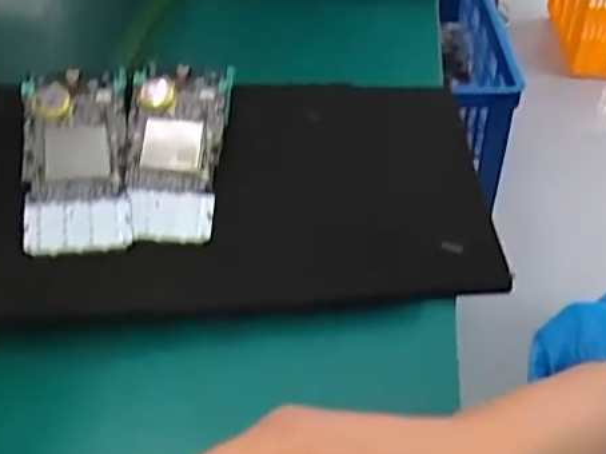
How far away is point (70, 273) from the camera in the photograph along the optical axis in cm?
45.4

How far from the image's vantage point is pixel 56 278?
45.0 centimetres

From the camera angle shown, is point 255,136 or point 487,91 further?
point 487,91

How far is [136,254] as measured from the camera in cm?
47.3

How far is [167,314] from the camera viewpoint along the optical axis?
1.460 feet

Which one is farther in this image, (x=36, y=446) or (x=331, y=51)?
(x=331, y=51)

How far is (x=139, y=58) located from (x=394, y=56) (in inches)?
15.28

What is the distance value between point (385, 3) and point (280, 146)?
0.338 metres

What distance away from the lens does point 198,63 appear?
1122 mm

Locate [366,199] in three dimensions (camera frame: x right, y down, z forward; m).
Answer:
(0.058, -0.025, 0.679)

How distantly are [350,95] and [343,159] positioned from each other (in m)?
0.058

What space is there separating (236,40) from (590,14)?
120.9cm

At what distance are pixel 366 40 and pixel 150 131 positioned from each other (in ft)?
1.875

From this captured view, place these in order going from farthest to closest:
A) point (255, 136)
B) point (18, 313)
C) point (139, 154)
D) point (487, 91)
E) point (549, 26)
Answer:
point (549, 26) → point (487, 91) → point (255, 136) → point (139, 154) → point (18, 313)

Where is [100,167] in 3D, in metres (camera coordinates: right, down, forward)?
(-0.135, -0.040, 0.494)

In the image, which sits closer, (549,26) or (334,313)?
(334,313)

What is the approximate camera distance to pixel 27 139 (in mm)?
498

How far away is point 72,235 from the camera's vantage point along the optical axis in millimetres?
471

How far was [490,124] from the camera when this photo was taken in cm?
137.0

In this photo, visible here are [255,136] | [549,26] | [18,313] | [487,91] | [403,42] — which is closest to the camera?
[18,313]

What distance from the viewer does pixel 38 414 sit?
0.439 meters

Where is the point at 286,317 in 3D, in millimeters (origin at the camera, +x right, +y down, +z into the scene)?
(-10, 55, 457)

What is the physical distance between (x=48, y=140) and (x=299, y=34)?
562mm
